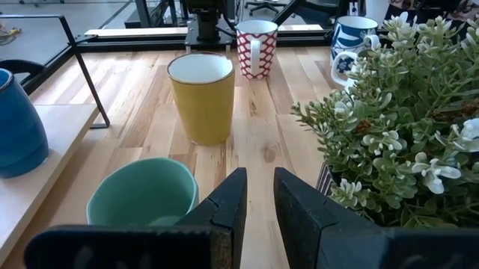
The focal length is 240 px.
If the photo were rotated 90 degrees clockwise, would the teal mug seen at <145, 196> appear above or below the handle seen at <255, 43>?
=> above
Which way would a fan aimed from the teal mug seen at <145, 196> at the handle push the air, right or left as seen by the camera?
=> right
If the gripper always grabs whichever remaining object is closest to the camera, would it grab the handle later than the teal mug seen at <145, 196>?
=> yes
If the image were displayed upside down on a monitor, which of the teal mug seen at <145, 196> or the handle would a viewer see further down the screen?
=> the handle
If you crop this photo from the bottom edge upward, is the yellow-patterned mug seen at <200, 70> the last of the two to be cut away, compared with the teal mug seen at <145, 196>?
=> yes
